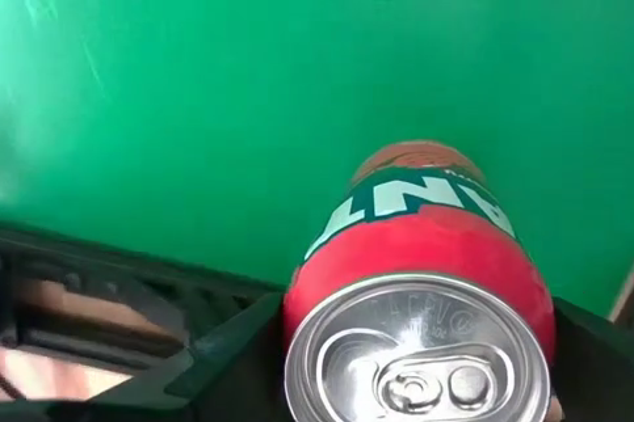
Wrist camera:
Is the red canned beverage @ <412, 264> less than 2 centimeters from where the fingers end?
no

